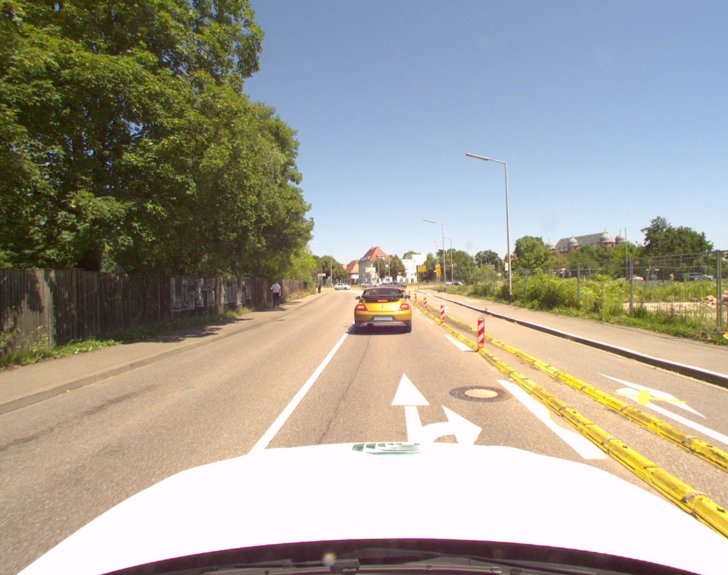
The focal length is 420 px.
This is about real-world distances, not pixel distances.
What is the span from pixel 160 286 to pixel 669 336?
15411mm

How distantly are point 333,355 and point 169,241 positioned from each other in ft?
19.6

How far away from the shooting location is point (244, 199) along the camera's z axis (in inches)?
487

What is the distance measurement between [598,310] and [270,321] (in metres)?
13.1

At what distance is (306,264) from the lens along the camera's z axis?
32214mm

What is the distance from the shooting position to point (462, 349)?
32.3 ft

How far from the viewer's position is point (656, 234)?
63.7 meters

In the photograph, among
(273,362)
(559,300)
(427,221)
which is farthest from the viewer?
(427,221)

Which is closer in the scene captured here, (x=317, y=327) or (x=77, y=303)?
(x=77, y=303)

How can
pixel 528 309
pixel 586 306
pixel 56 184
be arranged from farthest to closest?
pixel 528 309 → pixel 586 306 → pixel 56 184

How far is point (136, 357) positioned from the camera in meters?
9.49

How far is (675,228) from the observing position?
208 ft

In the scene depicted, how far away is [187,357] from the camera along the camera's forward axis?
33.4ft

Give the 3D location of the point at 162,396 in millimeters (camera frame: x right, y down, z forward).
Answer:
(-3031, 1619, 6487)

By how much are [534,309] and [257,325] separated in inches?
497

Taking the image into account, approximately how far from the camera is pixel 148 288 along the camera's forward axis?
14.0m

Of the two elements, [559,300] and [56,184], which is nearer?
[56,184]

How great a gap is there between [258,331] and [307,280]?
1703 inches

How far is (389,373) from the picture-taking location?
7323mm

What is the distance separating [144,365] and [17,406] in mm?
3057

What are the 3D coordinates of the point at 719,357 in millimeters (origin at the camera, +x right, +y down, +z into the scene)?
(6537, 1267, 7494)

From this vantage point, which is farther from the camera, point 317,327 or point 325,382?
point 317,327

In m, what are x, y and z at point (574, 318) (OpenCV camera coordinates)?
(7.72, 1.11, 15.13)
